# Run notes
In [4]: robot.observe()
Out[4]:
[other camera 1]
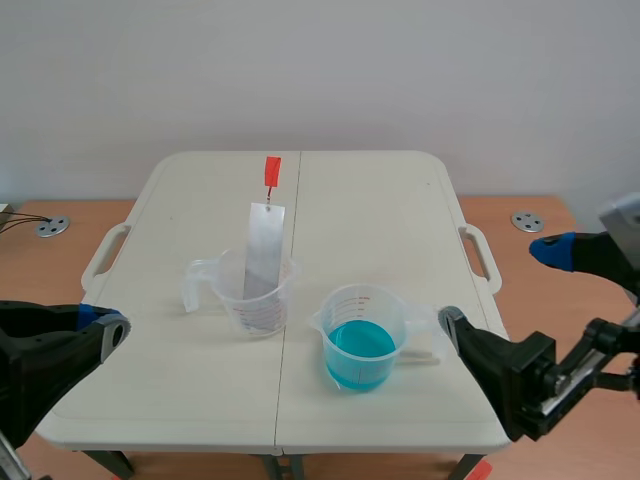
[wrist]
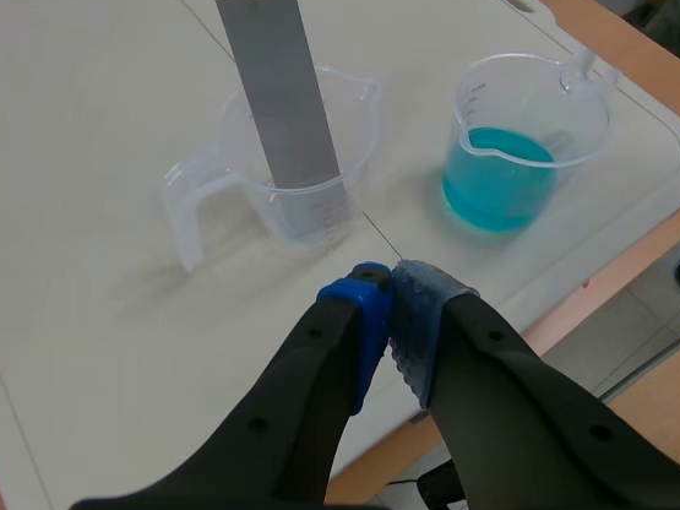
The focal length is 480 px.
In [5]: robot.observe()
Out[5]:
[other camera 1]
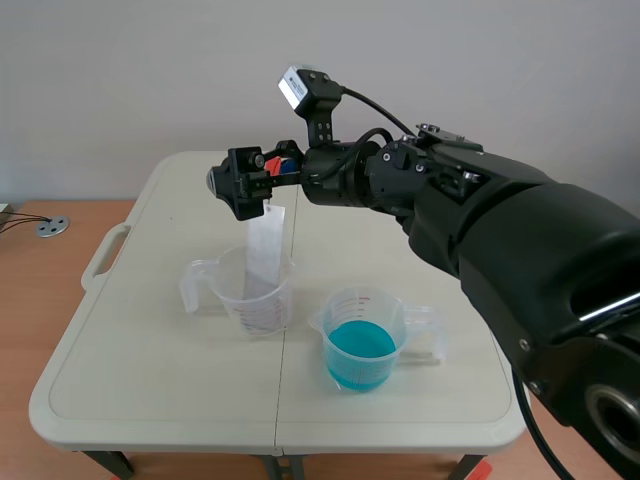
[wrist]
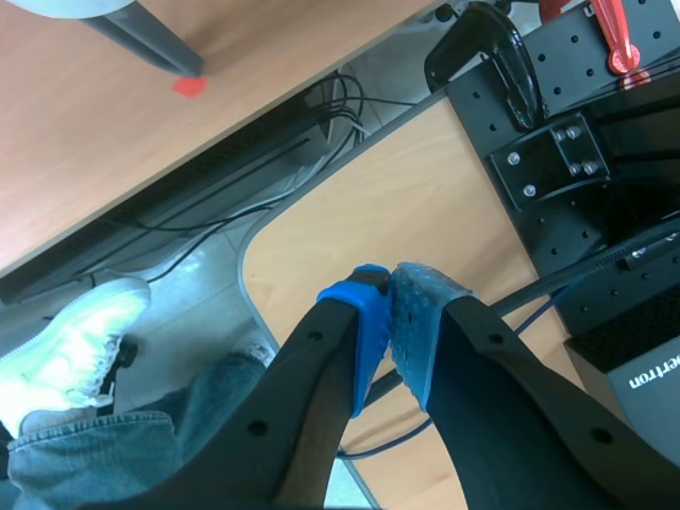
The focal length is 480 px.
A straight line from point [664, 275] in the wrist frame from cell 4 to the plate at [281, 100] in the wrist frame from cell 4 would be 1.449 m long.
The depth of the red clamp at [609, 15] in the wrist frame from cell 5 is 0.376 m.
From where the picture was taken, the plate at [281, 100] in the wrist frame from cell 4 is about 0.272 m away.
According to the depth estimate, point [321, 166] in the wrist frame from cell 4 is 0.301 m from the camera.
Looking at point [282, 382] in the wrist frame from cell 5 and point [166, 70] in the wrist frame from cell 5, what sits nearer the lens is point [282, 382] in the wrist frame from cell 5.
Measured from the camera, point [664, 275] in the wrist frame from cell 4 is 1.347 m away.
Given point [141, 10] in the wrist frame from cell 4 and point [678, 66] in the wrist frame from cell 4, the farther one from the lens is point [678, 66] in the wrist frame from cell 4.
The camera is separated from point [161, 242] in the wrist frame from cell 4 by 0.339 m.
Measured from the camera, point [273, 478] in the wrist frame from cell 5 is 0.059 m away.
